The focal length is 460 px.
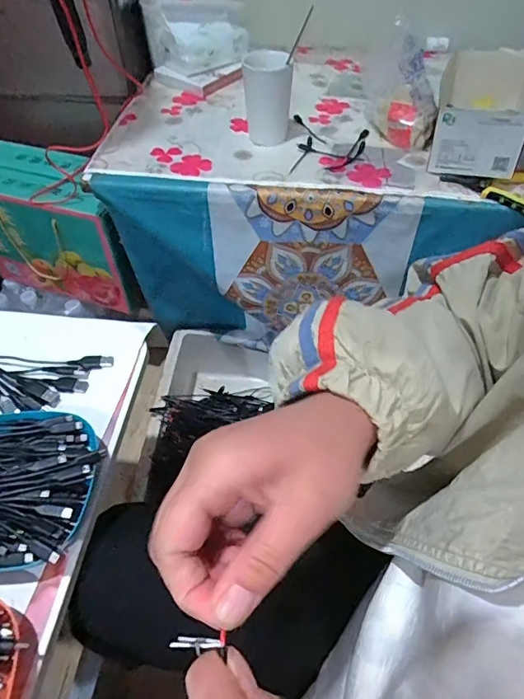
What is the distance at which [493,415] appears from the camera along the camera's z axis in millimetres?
301

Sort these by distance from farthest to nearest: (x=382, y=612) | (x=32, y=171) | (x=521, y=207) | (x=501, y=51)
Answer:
(x=32, y=171), (x=501, y=51), (x=521, y=207), (x=382, y=612)

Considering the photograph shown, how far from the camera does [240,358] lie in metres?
1.05

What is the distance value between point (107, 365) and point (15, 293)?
635 millimetres

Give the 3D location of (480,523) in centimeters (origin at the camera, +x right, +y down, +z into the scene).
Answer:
(11.6, 9.2, 24.5)

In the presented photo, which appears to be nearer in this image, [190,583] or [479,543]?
[190,583]

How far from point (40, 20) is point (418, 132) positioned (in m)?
0.62

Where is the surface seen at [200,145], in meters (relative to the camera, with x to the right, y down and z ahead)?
(-0.103, -0.341, 0.775)

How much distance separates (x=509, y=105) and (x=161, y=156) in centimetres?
66.2

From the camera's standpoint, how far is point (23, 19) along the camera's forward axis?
2.420 feet

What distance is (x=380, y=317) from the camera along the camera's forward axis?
0.26 meters

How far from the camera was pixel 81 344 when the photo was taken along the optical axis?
52.9 centimetres

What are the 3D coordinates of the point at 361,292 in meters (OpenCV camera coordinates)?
(0.175, -0.101, 0.820)

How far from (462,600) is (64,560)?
1.005 feet

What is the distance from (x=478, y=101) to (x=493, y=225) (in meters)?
0.34

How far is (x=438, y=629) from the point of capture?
0.24 metres

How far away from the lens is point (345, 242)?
2.454ft

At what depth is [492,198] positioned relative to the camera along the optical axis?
67.9cm

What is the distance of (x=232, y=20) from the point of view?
90.5cm

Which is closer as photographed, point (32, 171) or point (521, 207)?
point (521, 207)

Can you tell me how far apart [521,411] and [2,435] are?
1.374 feet

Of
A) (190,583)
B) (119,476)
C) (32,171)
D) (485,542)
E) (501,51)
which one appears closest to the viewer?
(190,583)
